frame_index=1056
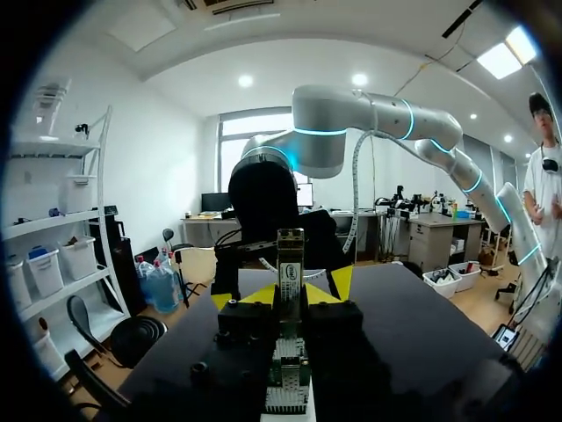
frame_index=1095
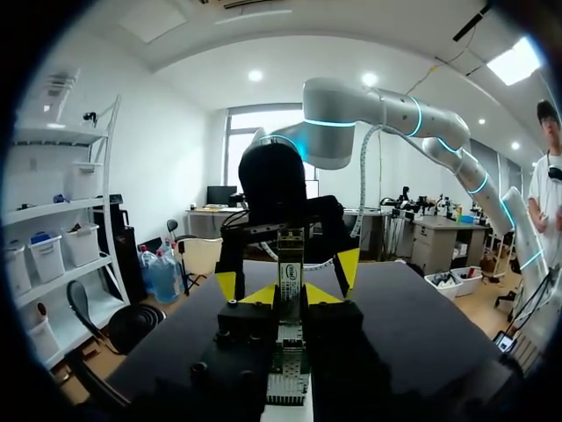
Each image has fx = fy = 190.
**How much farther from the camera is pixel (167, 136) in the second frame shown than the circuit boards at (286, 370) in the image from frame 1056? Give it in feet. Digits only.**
6.2

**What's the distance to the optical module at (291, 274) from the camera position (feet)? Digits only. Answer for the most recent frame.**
0.3

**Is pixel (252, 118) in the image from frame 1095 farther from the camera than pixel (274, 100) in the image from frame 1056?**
Yes.

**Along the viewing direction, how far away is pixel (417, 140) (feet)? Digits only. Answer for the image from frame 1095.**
8.0

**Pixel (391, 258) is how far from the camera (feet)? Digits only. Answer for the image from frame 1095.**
7.4

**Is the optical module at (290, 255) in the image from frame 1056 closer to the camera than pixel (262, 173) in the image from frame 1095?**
Yes.

